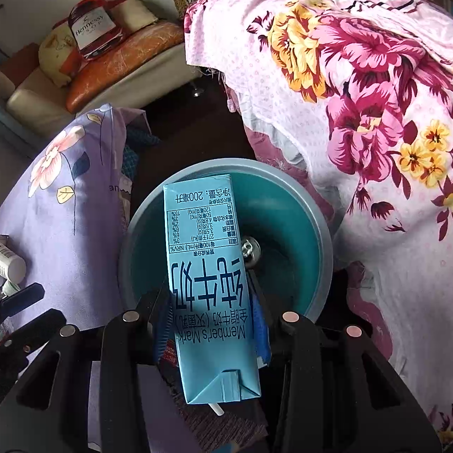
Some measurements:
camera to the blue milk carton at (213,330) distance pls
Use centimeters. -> 9.2 cm
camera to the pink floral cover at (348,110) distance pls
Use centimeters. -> 14.6 cm
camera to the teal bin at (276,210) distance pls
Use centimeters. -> 27.0 cm
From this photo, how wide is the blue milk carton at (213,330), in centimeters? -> 3.6 cm
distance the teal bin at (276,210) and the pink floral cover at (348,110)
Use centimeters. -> 15.6 cm
